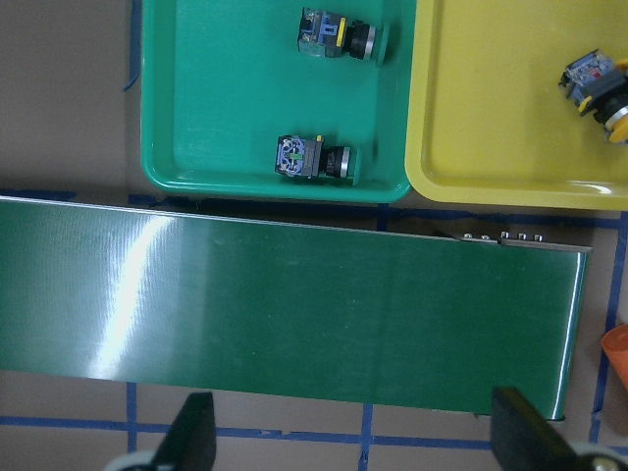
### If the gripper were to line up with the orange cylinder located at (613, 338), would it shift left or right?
right

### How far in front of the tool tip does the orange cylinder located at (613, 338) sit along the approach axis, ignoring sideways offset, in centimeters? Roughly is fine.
29

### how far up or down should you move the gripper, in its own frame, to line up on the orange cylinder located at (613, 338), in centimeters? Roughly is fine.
down: 8

